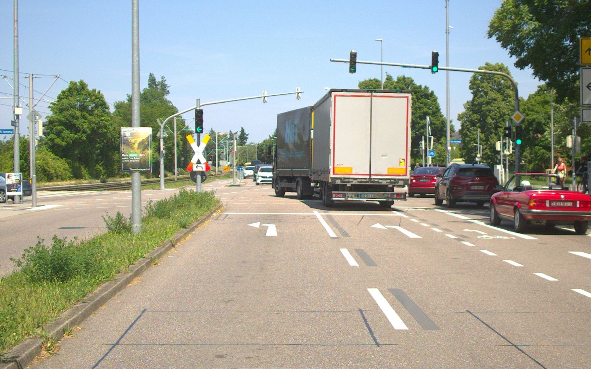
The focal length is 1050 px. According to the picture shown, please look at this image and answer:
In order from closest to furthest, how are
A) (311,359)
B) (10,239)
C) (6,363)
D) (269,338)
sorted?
(6,363), (311,359), (269,338), (10,239)

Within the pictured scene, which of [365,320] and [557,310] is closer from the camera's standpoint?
[365,320]

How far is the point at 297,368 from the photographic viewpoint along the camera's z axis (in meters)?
7.92

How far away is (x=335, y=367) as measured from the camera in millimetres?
7968

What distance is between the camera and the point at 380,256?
17.5 metres

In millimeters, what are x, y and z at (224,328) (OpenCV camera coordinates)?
(-642, 1372, 9828)

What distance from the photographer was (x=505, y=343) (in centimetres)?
902

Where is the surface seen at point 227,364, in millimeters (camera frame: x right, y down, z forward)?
(-498, 1387, 8020)

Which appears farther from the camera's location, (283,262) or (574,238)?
(574,238)

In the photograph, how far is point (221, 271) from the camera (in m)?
14.8

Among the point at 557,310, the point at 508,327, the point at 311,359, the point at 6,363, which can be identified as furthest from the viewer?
the point at 557,310

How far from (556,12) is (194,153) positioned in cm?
1457

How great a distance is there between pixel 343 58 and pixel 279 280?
28411 mm

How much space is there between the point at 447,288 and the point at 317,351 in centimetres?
460

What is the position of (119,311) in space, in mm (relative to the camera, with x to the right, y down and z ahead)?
(-1787, 1340, 10827)

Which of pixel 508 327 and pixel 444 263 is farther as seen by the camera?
pixel 444 263

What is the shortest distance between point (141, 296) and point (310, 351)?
3.74 metres

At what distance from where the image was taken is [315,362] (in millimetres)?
8076

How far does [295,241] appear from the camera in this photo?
2041 centimetres

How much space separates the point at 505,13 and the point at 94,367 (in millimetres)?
32991

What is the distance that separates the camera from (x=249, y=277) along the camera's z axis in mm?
14128

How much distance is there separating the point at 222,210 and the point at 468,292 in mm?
17683

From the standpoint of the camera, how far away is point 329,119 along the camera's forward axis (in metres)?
36.9
